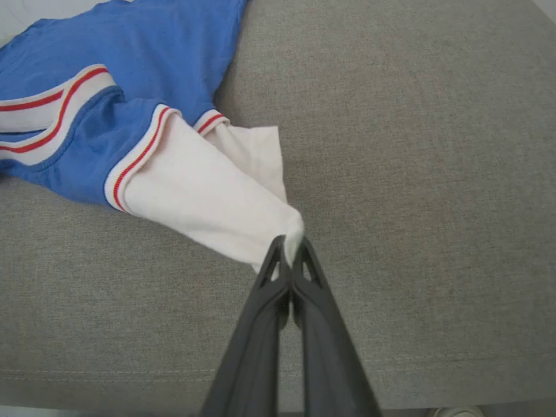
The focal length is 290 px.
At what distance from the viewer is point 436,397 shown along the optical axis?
0.152 meters

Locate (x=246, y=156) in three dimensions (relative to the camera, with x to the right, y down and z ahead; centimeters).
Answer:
(-1.9, -3.1, 16.9)

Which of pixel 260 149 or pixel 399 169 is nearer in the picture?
pixel 260 149

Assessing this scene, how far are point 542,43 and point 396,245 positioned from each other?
0.263m

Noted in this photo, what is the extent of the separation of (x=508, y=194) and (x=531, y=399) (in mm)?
122

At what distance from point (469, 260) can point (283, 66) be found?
0.719 feet

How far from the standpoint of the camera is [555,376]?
0.471 ft

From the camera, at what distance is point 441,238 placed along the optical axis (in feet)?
0.589

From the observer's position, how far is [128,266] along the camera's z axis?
208mm

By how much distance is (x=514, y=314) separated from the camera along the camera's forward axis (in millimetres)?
157

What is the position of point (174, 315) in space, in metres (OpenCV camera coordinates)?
(-0.068, 0.070, 0.189)

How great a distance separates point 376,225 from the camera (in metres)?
0.189

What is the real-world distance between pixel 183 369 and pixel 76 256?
0.120m

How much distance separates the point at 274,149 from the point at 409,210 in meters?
0.100

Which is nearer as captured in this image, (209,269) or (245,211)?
(245,211)

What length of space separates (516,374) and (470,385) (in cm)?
2.6

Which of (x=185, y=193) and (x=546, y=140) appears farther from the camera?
(x=546, y=140)

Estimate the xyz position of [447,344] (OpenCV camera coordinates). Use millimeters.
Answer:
(97, 78, 157)

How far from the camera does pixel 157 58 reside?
0.905 feet

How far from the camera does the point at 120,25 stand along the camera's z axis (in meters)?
0.317

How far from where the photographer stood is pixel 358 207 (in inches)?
7.67

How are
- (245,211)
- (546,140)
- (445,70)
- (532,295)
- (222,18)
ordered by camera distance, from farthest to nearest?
(222,18), (445,70), (546,140), (532,295), (245,211)

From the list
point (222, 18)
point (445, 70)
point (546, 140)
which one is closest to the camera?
point (546, 140)
